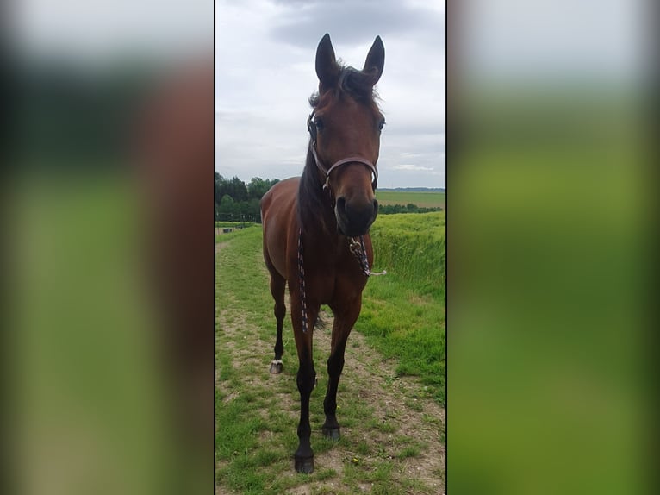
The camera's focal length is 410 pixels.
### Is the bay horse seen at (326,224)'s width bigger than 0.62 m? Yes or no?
No

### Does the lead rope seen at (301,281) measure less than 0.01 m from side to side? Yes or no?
No

